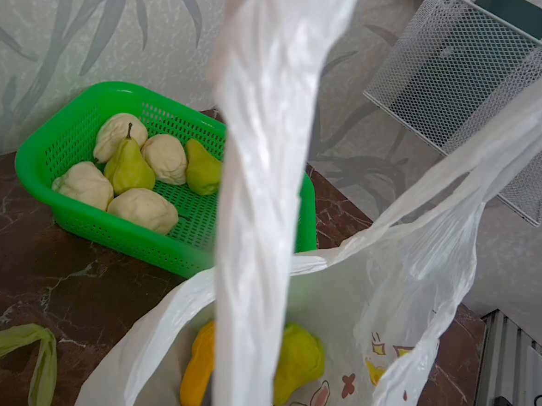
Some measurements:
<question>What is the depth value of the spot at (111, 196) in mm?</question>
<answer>393 millimeters</answer>
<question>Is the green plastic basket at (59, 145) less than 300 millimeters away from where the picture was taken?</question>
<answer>no</answer>
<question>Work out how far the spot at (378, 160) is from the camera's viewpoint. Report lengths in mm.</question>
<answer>762 millimeters</answer>
